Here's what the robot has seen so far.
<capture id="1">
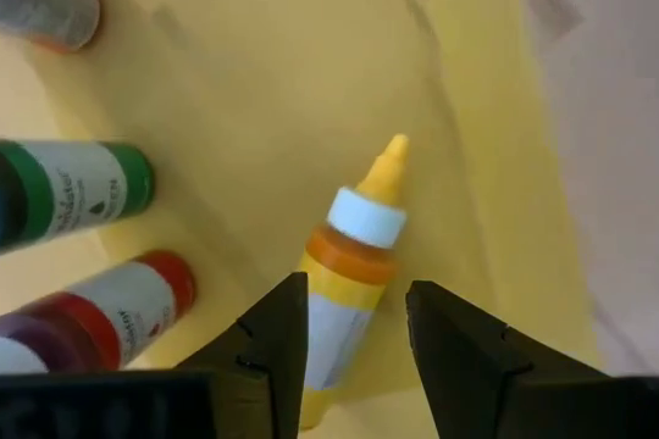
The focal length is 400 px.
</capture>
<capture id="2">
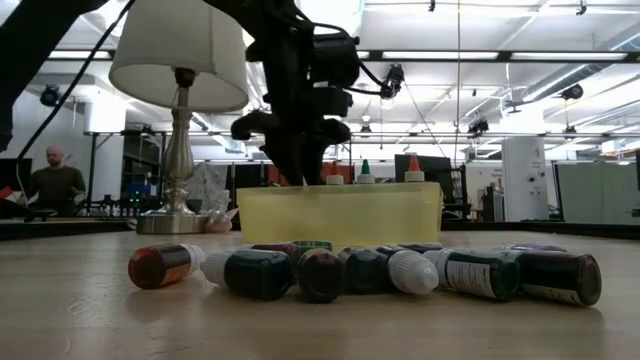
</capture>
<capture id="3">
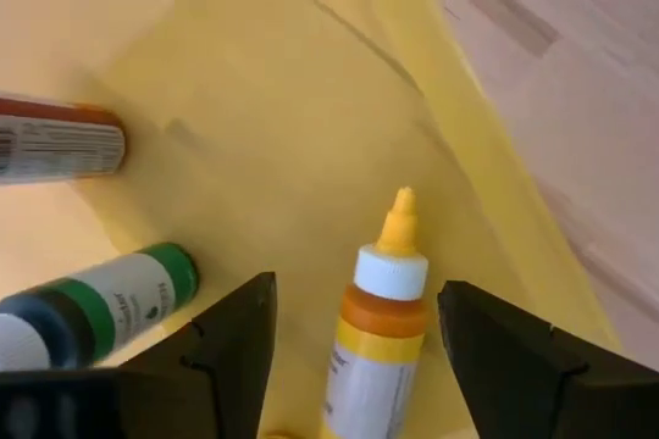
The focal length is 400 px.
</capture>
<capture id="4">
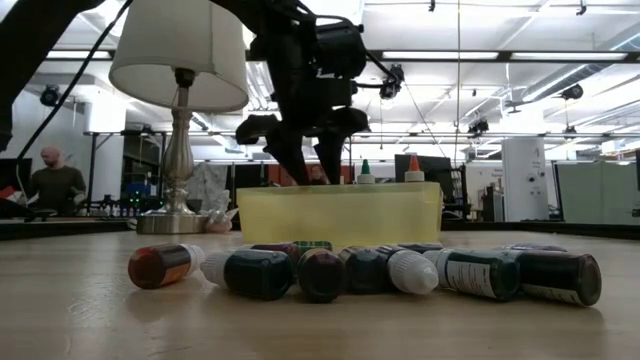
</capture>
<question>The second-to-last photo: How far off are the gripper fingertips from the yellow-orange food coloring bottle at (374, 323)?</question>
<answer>The yellow-orange food coloring bottle at (374, 323) is 42 mm away.</answer>
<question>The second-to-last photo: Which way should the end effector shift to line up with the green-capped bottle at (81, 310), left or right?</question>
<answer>Left, I think.</answer>
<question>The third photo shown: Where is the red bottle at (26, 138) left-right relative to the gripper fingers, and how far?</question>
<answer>Should be 116 mm left.</answer>
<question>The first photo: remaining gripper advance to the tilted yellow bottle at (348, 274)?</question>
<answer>About 30 mm along the axis.</answer>
